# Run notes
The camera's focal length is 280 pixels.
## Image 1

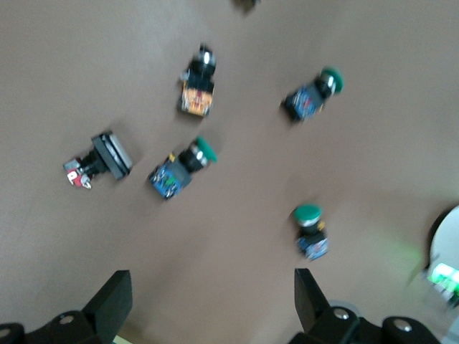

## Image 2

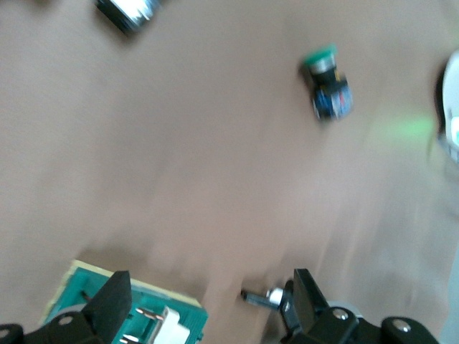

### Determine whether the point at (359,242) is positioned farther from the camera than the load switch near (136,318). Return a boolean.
true

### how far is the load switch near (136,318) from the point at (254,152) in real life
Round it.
~18 centimeters

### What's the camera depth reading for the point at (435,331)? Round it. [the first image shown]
~60 centimeters

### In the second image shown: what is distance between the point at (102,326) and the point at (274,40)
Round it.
~29 centimeters

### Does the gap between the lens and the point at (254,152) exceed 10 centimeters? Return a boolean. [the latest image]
true

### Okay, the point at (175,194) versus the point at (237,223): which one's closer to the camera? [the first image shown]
the point at (175,194)

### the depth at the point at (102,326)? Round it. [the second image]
~12 centimeters

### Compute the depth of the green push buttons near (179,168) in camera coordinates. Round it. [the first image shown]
~31 centimeters

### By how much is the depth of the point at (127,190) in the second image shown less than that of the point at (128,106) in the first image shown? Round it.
8 centimeters

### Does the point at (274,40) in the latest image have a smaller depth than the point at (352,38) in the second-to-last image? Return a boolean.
true

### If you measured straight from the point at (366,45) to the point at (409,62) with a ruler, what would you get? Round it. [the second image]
~11 centimeters

